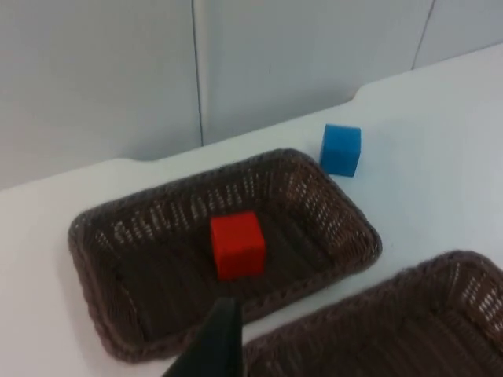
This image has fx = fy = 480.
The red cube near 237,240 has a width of 5.3 cm.
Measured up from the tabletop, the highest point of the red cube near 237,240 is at 7.1 cm.
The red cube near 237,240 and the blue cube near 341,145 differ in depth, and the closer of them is the red cube.
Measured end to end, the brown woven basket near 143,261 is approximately 29.2 cm.
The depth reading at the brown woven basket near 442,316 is 50.9 cm.
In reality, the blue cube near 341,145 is 5.1 cm wide.
